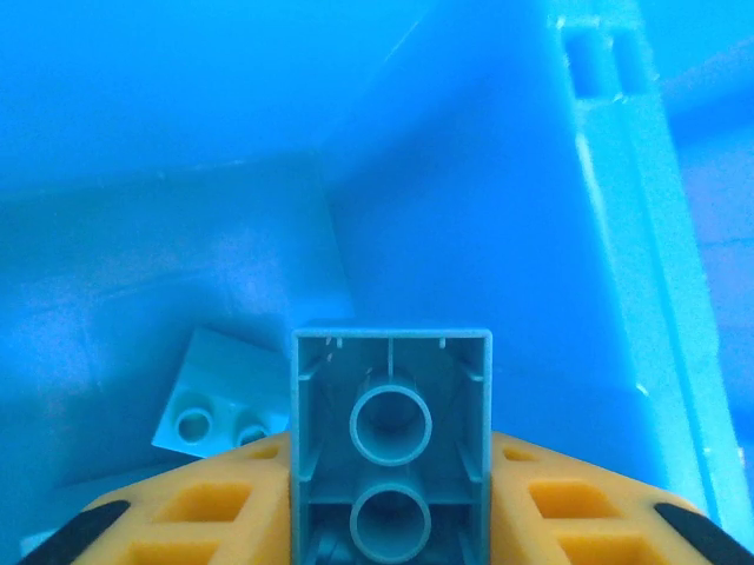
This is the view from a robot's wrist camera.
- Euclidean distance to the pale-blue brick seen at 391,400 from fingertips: 0.02 metres.
